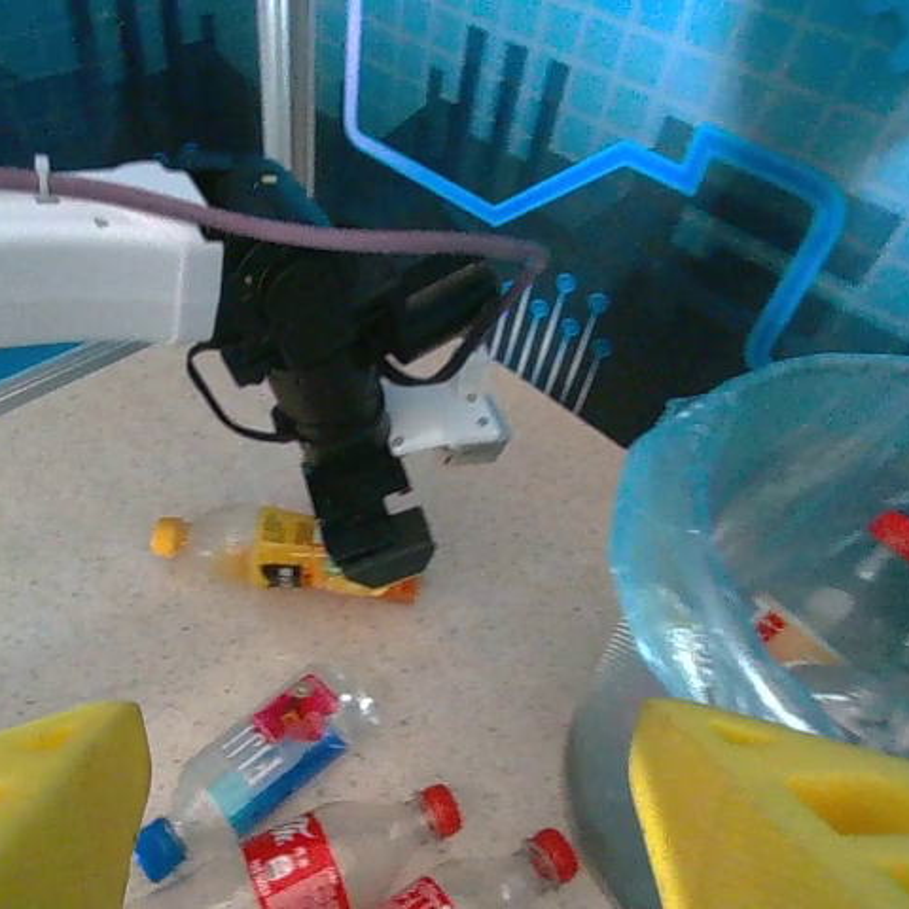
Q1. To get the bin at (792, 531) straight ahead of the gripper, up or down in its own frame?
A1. down

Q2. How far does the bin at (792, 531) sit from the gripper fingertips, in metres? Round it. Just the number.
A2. 0.41

